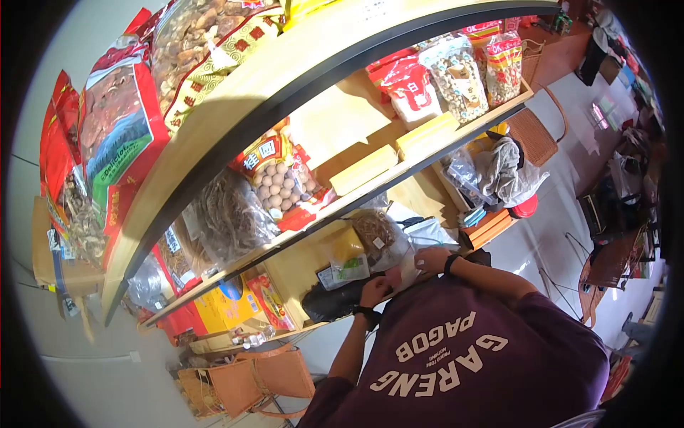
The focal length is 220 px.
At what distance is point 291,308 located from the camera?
95.6 centimetres

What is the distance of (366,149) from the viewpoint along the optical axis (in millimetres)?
538

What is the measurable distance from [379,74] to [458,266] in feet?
1.67

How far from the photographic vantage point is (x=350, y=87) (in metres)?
0.54

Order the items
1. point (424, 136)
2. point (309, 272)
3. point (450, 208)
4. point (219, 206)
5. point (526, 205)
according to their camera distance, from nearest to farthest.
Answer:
point (424, 136), point (219, 206), point (526, 205), point (450, 208), point (309, 272)

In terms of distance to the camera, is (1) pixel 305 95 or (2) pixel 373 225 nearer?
(1) pixel 305 95

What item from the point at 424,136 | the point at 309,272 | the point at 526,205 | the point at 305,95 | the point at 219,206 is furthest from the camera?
the point at 309,272

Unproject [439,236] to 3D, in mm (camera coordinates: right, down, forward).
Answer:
(394, 108, 809)

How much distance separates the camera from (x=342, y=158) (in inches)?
21.72

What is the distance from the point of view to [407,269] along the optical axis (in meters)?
0.72

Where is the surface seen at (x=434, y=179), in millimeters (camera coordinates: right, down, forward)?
(384, -126, 831)

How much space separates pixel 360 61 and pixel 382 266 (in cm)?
81.9

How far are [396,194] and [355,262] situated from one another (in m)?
0.33

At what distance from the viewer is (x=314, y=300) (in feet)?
3.01

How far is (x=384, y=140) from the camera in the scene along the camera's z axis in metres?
0.53

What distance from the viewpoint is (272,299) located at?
3.038ft

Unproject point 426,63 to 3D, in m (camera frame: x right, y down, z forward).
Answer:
(0.190, -0.325, 0.379)

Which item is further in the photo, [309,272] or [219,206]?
[309,272]

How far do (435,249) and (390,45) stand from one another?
577mm

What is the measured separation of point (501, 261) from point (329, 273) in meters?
1.31

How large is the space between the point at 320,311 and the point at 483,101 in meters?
0.98

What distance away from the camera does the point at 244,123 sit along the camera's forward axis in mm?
205
